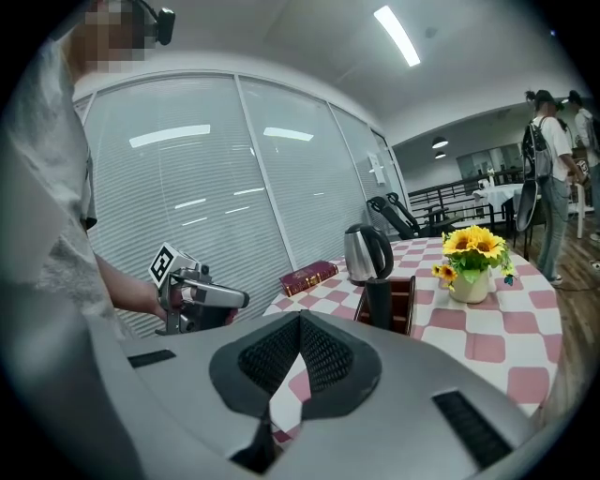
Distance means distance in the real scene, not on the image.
Distance, pixel (242, 269) to pixel (268, 142)?
81.7cm
Checking: how far is pixel (278, 177) from my camera right now?
84.2cm
Is pixel (422, 161) nearer the camera than pixel (196, 217), or is it the reverse?
pixel (196, 217)
Depth to pixel (255, 143), please.
76.0cm
